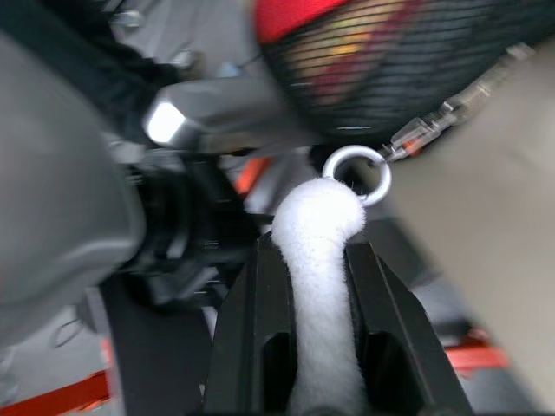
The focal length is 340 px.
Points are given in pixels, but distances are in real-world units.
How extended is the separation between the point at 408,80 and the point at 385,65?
0.51 inches

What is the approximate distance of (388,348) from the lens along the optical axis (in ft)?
0.203

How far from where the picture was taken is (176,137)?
34.5 cm

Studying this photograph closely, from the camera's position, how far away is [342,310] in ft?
0.226

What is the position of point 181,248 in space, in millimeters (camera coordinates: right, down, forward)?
(-49, 22, 183)

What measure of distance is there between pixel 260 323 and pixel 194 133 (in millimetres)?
307

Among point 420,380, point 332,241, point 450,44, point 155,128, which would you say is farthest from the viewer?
point 155,128

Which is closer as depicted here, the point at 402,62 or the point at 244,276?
the point at 244,276

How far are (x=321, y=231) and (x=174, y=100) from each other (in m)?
0.302

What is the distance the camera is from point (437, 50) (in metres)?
0.147

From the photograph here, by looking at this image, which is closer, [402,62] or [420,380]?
[420,380]

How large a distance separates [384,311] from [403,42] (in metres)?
0.136

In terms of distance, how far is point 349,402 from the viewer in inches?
2.44

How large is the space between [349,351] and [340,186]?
0.040m

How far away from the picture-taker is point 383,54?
15.8cm

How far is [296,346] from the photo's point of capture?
2.58 inches

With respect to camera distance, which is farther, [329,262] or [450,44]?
[450,44]

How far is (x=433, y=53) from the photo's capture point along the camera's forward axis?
5.84 inches

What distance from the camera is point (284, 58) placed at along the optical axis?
181 millimetres

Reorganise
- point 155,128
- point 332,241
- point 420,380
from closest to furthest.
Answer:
point 420,380 < point 332,241 < point 155,128

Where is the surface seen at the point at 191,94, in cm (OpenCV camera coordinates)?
(-8.3, -11.5, 34.6)

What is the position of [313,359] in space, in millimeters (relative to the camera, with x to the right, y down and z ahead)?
(8, 29, 65)
